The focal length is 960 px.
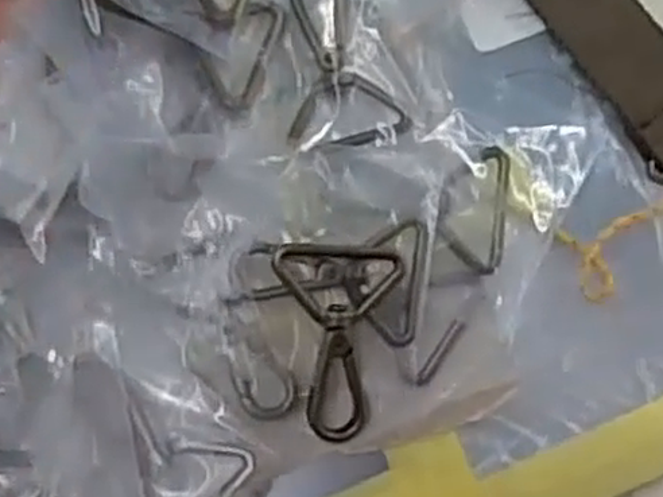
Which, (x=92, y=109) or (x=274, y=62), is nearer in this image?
(x=92, y=109)

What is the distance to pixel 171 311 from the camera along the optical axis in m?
0.31

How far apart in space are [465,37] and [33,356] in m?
0.18

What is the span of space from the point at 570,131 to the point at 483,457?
115 millimetres

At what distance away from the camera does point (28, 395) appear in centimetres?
28.5

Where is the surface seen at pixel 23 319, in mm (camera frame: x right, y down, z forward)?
(-93, 22, 292)

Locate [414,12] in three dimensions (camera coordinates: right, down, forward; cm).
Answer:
(2.8, -8.1, 33.2)

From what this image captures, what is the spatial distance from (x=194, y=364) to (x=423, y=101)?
11.6cm

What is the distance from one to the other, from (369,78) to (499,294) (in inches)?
3.34

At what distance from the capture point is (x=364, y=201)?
32.2 centimetres

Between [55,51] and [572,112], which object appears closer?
[55,51]

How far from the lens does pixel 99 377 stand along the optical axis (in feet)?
0.95

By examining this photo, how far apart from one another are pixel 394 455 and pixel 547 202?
10.0 centimetres

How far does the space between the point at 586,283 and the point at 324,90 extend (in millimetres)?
110

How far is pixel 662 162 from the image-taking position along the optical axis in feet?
1.11

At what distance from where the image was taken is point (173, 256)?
1.022 feet

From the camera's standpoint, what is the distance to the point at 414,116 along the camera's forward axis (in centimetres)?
32.6

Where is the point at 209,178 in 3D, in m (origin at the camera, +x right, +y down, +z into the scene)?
(-0.040, -0.023, 0.316)

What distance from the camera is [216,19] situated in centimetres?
32.1

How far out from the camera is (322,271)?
12.22 inches

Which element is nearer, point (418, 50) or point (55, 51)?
point (55, 51)
